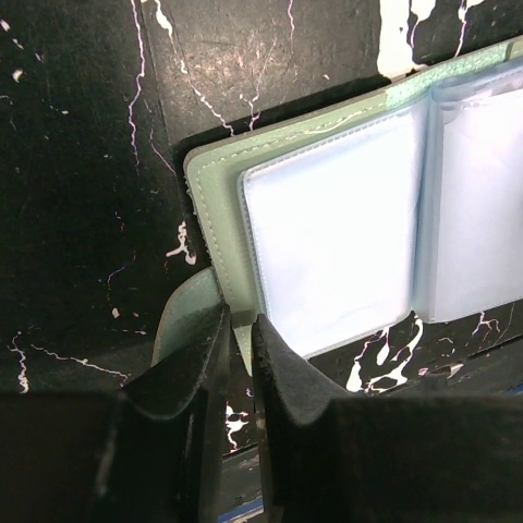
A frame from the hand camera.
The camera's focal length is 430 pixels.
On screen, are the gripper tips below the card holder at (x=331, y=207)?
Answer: Yes.
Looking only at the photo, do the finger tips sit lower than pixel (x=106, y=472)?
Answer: No.
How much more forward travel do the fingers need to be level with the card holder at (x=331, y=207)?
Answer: 1.4 cm.
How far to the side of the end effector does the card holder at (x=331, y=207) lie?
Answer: 2.8 cm right.
